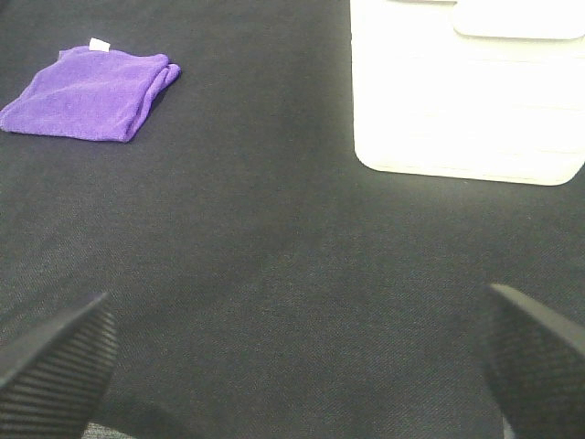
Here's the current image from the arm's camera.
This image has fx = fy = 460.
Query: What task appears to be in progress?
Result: Possibly folding or putting away cloths
Query: What's the additional depth of the surface at 287,295 compared with the surface at 114,412 in centimetres? Round it. Reply in plain English.
Result: With the surface at 114,412 set to zero depth, the surface at 287,295 sits at 5 cm.
Query: distance camera the white basket at 457,110
[centimetres] Round it. Reply in plain English.
Result: Measured from the camera, the white basket at 457,110 is 38 cm away.
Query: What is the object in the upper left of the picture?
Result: A folded purple cloth
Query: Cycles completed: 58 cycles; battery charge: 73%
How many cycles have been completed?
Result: A total of 58 cycles have been completed.
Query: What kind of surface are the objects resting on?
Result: A black, fabric-like surface
Query: Not the pixel distance, the real one: how far is the surface at 507,148 from the white basket at 457,110 in centimetres? Round it. Reply in plain English.
Result: The direct distance between the surface at 507,148 and the white basket at 457,110 works out to 7 cm.
Query: The surface at 77,252 is how far from the camera in centimetres? Round it. Reply in plain English.
Result: The camera sees the surface at 77,252 at a depth of 43 cm.
